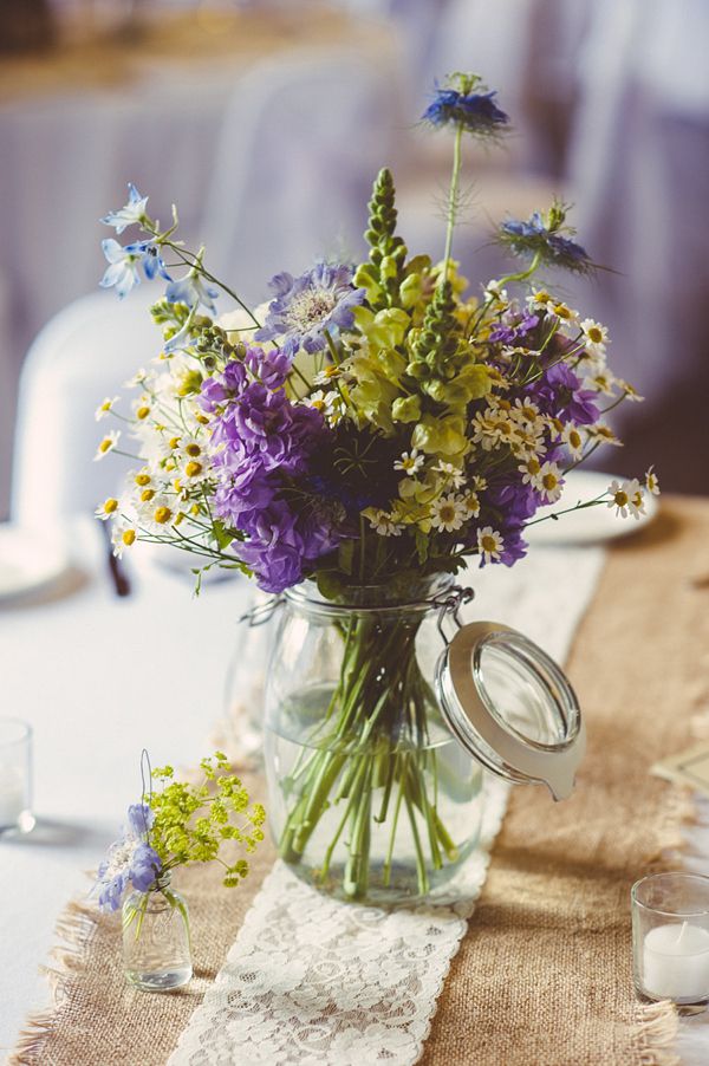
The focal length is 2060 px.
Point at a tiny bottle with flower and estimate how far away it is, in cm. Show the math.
Location: (166, 851)
Endpoints: (128, 981), (220, 754)
Size in the image = sqrt((220 - 128)^2 + (981 - 754)^2) = 245 px
Physical size ≈ 12.6 cm
Distance from the camera = focal length * physical size / size in the image = 2060 * 12.6 / 245 = 105.9 cm
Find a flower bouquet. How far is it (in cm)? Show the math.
Location: (363, 488)
Endpoints: (345, 896), (457, 75)
Size in the image = sqrt((457 - 345)^2 + (896 - 75)^2) = 829 px
Physical size ≈ 43.2 cm
Distance from the camera = focal length * physical size / size in the image = 2060 * 43.2 / 829 = 107.3 cm
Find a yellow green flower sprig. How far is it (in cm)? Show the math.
Location: (205, 819)
Endpoints: (153, 777), (251, 852)
Size in the image = sqrt((251 - 153)^2 + (852 - 777)^2) = 123 px
Physical size ≈ 6.4 cm
Distance from the camera = focal length * physical size / size in the image = 2060 * 6.4 / 123 = 107.2 cm
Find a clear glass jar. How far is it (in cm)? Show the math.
Location: (366, 747)
Endpoints: (348, 593), (388, 901)
Size in the image = sqrt((388 - 348)^2 + (901 - 593)^2) = 311 px
Physical size ≈ 17.0 cm
Distance from the camera = focal length * physical size / size in the image = 2060 * 17.0 / 311 = 112.6 cm
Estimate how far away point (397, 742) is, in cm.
112.3
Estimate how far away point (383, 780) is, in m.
1.12
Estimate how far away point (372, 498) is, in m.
1.05
